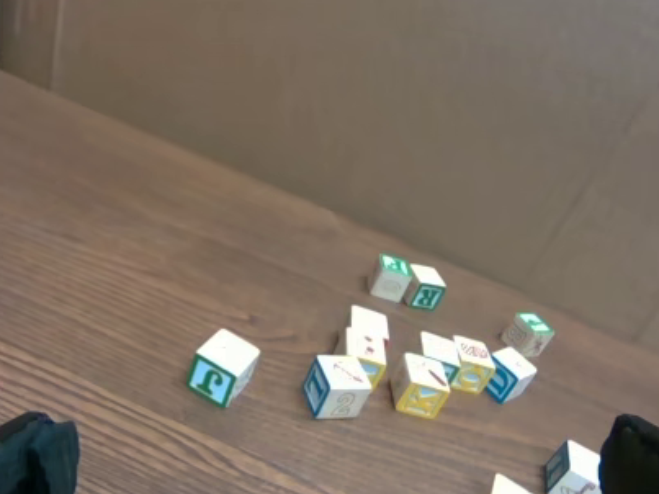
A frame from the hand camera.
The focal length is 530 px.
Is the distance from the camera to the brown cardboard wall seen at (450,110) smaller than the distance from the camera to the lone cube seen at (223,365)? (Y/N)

N

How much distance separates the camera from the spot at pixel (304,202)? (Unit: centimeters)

62.3 centimeters or so.

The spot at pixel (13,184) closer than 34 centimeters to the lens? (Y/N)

N

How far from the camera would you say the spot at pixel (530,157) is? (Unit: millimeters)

Roughly 574 millimeters from the viewpoint.

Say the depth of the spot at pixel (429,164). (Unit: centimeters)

Roughly 60.2 centimeters from the viewpoint.

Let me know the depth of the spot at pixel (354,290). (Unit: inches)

I'd say 19.2 inches.

